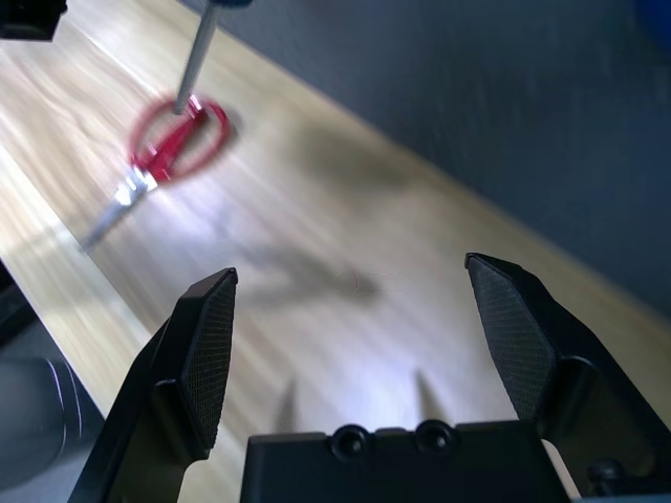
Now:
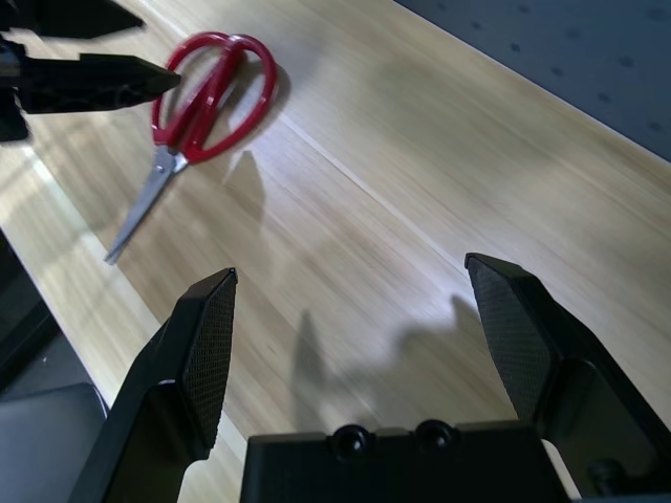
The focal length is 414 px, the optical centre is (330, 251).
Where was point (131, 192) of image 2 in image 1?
[105, 200]
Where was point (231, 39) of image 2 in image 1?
[195, 98]
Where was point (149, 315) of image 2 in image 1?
[118, 296]
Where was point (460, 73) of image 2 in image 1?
[355, 136]
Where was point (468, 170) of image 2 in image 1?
[359, 196]
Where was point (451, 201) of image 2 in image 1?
[348, 215]
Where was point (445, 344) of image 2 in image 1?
[342, 305]
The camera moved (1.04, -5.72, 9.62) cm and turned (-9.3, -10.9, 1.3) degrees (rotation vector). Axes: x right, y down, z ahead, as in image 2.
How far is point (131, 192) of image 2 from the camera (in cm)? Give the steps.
Match in image 1: (105, 200)
Lens distortion: small
Corrected for the turn = (105, 200) rotated by (9.3, 10.9, -1.3) degrees = (192, 141)
Shift in x = 192 - 131 = 61 px
Pixels from centre = 192 - 330 = -138 px
Depth = (focal length × move right - pixels from centre × move ahead) / shift = (414 × 1.04 - (-138) × 9.62) / 61 = (430.56 - (-1327.56)) / 61 = 1758.12 / 61 = 28.8 cm
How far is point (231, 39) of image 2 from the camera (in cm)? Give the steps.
Match in image 1: (195, 98)
Lens distortion: small
Corrected for the turn = (195, 98) rotated by (9.3, 10.9, -1.3) degrees = (267, 27)
Shift in x = 267 - 231 = 36 px
Pixels from centre = 267 - 330 = -63 px
Depth = (focal length × move right - pixels from centre × move ahead) / shift = (414 × 1.04 - (-63) × 9.62) / 36 = (430.56 - (-606.06)) / 36 = 1036.62 / 36 = 28.8 cm
